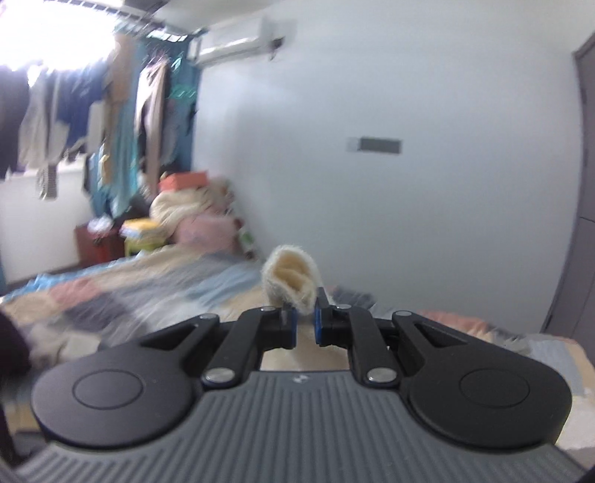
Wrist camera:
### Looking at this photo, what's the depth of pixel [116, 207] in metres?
1.57 metres

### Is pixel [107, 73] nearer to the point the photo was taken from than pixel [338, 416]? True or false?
false

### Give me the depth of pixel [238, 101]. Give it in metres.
2.24 metres

